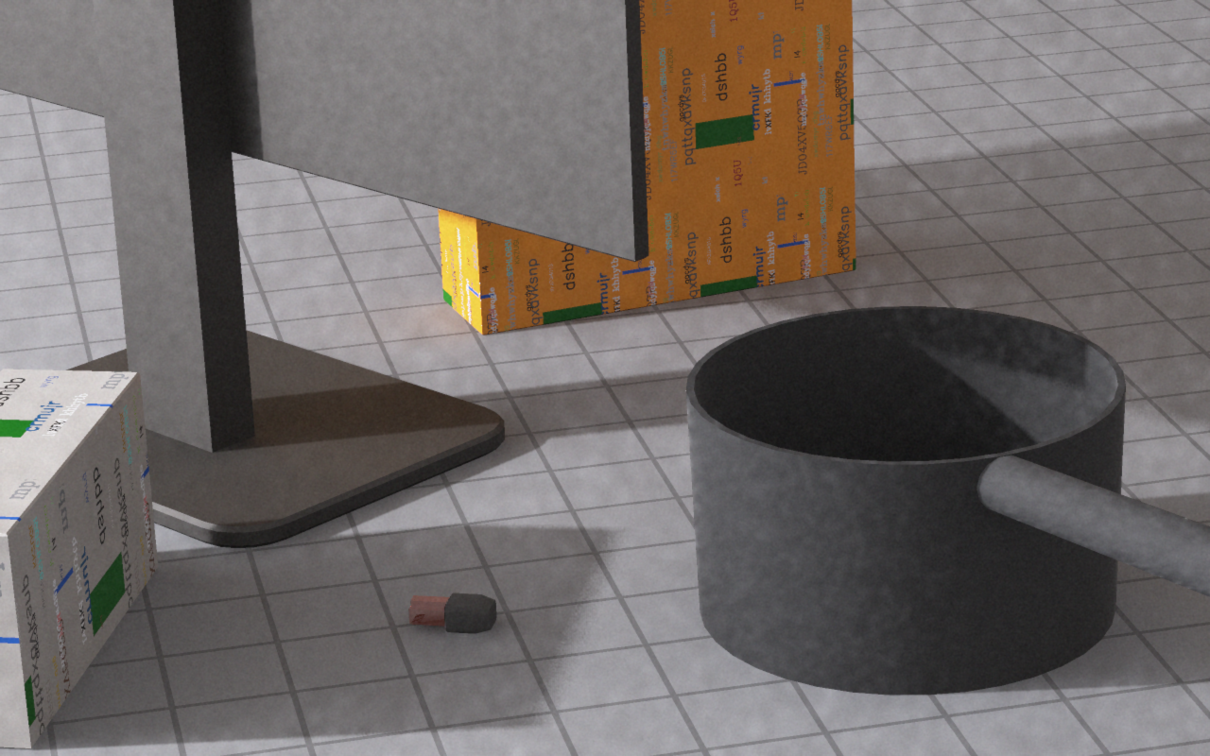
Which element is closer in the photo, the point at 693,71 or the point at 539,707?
the point at 539,707

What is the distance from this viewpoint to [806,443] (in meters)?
1.42

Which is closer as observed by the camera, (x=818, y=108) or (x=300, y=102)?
(x=300, y=102)

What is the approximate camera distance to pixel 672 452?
152.2 centimetres

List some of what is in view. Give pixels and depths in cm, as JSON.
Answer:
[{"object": "box", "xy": [66, 532], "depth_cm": 130.8}]

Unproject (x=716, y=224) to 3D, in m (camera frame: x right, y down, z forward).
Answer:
(0.055, -0.076, 1.699)

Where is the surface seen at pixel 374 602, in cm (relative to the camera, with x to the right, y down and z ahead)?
(-9.3, 9.1, 138.5)

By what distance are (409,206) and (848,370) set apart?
19.89 inches

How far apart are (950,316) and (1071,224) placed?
1.334ft

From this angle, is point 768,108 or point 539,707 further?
point 768,108

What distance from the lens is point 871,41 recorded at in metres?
2.14

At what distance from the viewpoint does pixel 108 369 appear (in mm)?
1620

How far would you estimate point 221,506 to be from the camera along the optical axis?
145.9 centimetres

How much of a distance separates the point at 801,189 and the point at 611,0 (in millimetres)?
426

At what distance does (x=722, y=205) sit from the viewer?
169.7cm

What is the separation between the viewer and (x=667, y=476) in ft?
4.91

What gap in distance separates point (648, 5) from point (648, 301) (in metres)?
0.15

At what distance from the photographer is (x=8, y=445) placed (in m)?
1.32
